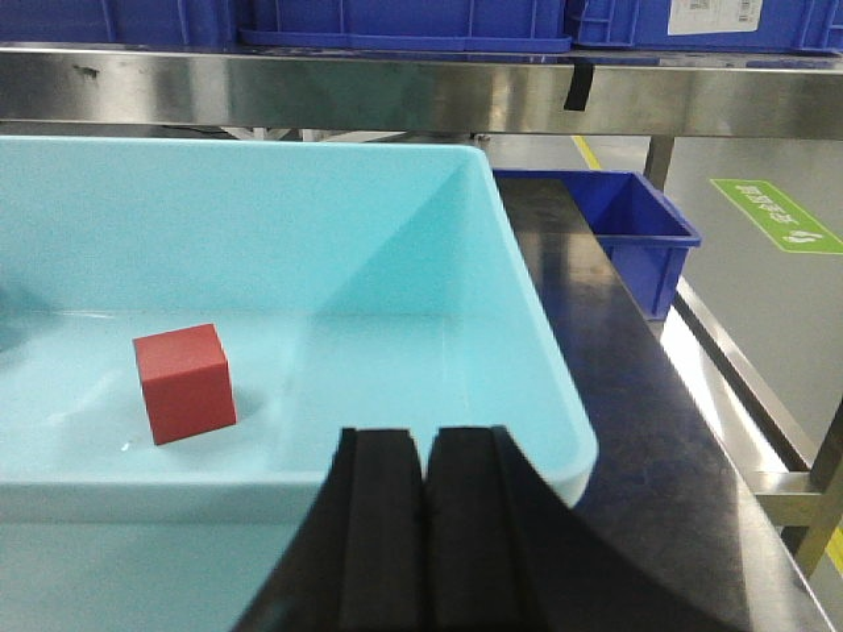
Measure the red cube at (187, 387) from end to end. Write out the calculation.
Physical span ≈ 4.8 cm
Edges: (174, 330), (198, 434)
Apparent span = √((198 - 174)² + (434 - 330)²) = 107 px
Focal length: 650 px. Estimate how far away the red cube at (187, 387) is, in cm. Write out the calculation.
Depth = focal length × physical span / apparent span = 650 × 4.8 / 107 = 29.2 cm
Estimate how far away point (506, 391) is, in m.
0.233
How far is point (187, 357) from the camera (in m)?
0.279
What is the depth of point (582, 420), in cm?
16.0
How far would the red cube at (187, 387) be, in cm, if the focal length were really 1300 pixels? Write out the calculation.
Depth = focal length × physical span / apparent span = 1300 × 4.8 / 107 = 58.3 cm
